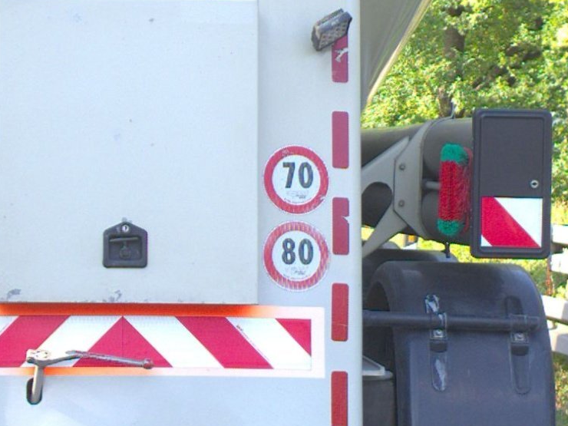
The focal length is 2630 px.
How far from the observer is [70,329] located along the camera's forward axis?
7113mm

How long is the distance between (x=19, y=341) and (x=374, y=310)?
98cm

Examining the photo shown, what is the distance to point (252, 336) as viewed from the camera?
23.6ft

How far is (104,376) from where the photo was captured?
711cm

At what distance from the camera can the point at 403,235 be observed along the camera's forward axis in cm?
853

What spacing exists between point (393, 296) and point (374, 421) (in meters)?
0.78

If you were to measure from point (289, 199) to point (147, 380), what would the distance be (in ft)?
2.07

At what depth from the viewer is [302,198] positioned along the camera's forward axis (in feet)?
23.9

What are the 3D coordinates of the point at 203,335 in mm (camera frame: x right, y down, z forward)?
(-218, 330, 7153)

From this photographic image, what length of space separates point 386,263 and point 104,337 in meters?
1.68

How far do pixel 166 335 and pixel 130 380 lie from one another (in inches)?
6.2

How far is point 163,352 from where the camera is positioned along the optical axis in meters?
7.14

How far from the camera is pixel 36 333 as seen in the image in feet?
23.4

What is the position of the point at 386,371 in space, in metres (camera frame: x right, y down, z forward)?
(0.33, 0.51, 8.54)

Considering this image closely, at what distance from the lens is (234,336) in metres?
7.16

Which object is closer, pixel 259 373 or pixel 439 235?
pixel 259 373

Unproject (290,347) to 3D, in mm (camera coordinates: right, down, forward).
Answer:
(18, 364, 7198)

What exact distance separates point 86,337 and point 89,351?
0.05 meters

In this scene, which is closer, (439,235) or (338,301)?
(338,301)

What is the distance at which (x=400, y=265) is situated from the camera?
29.5 feet
